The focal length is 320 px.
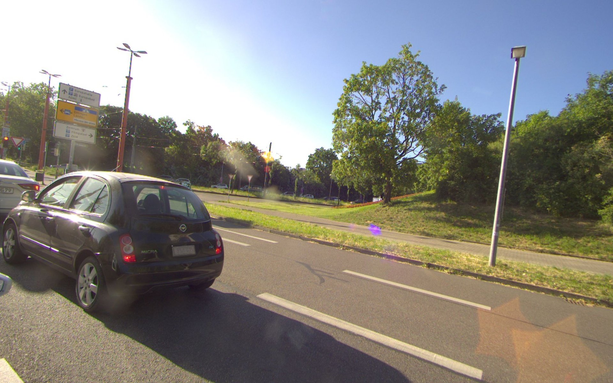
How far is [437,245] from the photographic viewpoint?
13289 mm

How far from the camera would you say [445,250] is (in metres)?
11.7

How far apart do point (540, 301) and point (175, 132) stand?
78.5 metres

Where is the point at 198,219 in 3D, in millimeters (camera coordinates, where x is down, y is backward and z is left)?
(248, -4255, 1477)

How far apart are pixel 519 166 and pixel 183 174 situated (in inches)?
2635

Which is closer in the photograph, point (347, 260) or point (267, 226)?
point (347, 260)

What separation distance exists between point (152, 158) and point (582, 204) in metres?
66.9

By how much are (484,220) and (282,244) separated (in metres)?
13.3

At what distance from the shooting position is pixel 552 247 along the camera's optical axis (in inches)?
542

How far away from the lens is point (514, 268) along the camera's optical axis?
9.20m

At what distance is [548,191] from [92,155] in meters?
76.0

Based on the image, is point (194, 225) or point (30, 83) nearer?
point (194, 225)

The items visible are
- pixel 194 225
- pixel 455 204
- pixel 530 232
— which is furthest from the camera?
pixel 455 204

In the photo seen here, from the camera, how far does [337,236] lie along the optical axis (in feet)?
39.8

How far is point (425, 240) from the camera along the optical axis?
1465 cm

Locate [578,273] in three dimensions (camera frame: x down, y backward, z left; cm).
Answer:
(206, -923, -794)

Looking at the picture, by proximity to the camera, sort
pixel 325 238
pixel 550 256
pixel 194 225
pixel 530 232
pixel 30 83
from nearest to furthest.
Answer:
pixel 194 225, pixel 325 238, pixel 550 256, pixel 530 232, pixel 30 83

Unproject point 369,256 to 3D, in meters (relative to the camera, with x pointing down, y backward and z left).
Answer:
(1.73, -10.13, -2.00)

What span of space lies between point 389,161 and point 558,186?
28.9 feet

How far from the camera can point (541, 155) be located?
62.0 ft

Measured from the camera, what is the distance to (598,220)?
15.8m

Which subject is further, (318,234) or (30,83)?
(30,83)

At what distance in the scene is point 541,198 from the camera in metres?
17.3
